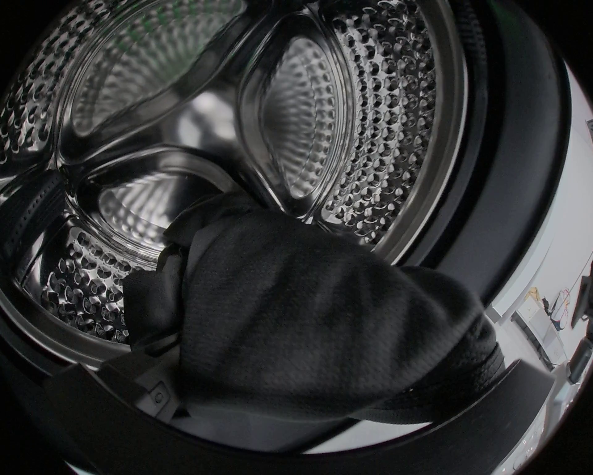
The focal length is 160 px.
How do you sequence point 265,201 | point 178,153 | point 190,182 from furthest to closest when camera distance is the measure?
point 265,201
point 190,182
point 178,153

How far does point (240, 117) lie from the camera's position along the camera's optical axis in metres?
0.167

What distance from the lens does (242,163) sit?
210 mm

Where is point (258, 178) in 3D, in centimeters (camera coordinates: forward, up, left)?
(23.7, 9.1, 5.8)

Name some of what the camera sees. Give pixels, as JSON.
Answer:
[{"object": "black garment", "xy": [309, 322]}, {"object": "drum", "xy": [371, 124]}]

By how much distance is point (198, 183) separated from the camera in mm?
206

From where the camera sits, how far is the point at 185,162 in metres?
0.175

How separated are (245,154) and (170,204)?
0.449 feet

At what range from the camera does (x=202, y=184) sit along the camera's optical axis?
208 millimetres

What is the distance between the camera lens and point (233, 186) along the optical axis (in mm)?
222

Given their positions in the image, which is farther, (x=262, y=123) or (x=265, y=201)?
(x=265, y=201)

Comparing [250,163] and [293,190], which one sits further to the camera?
[293,190]

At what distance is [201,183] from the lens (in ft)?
0.678

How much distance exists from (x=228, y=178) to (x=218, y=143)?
0.165 feet

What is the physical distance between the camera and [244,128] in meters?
0.179

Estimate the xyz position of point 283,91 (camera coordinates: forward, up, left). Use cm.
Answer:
(17.9, 20.9, 1.8)

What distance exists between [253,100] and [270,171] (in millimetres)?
108

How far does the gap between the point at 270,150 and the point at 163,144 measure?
149 mm
